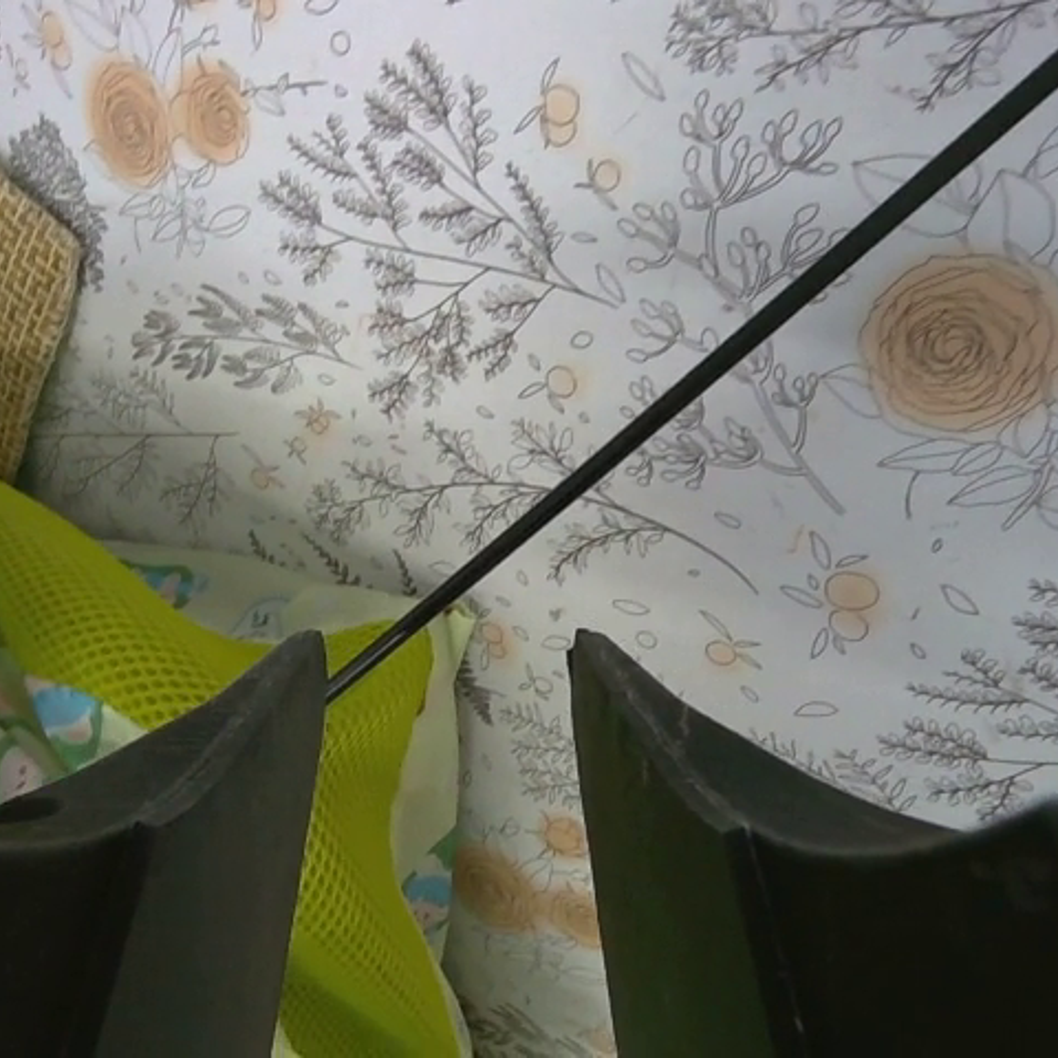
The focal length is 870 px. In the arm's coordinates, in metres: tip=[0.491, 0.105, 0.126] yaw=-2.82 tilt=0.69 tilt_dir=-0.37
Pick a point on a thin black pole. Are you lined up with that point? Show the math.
Thin black pole: at (585, 479)
Where the gripper would land if it went straight down: (673, 459)
Gap right in the picture ≈ -0.024 m
Gap up in the picture ≈ -0.010 m
Picture right, in the arm's axes = (cos(yaw), sin(yaw)) = (cos(-2.82), sin(-2.82)) = (-0.949, -0.316)
Picture up, in the arm's axes = (-sin(yaw), cos(yaw)) = (0.316, -0.949)
Move = gap right × picture right + gap up × picture up = -0.024 × (-0.949, -0.316) + (-0.010) × (0.316, -0.949) = (0.020, 0.017) m
Goal = tip + move = (0.491, 0.105) + (0.020, 0.017) = (0.511, 0.122) m
Distance to move = √(0.020² + 0.017²) = 0.026 m
Lined up (within 0.02 m)? 0.026 ≥ 0.02, so no
